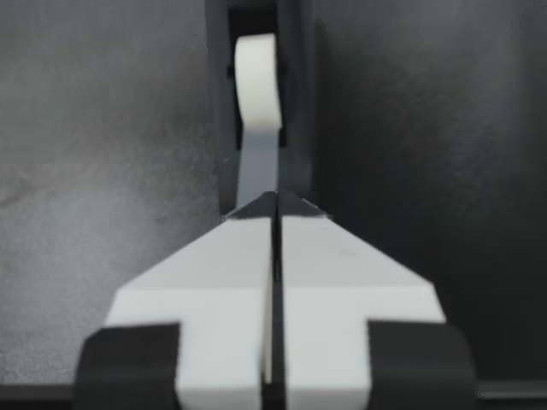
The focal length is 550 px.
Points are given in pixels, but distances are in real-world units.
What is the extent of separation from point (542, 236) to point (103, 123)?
26.8 cm

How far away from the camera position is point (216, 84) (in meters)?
0.287

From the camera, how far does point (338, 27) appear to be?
342 mm

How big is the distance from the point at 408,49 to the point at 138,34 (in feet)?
0.572

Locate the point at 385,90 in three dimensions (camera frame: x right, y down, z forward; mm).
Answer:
(69, -74, 328)

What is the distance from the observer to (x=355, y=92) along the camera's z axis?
1.081 ft

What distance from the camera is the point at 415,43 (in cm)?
33.3

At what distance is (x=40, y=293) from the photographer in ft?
1.061

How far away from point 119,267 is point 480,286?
0.672ft

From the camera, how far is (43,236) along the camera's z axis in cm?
33.2

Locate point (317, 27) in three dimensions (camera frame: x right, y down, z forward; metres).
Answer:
(0.029, -0.117, 0.344)

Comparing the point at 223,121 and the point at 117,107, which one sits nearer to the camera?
the point at 223,121

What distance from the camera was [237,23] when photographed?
290mm

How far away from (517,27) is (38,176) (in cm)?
30.9

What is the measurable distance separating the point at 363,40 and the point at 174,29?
12.3 cm

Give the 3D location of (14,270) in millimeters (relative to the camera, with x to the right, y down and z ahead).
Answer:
(-155, 35, 329)

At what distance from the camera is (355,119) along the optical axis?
12.82 inches

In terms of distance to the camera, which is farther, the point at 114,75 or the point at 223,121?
the point at 114,75

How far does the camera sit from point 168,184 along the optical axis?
1.086 ft

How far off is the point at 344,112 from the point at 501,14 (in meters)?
0.114
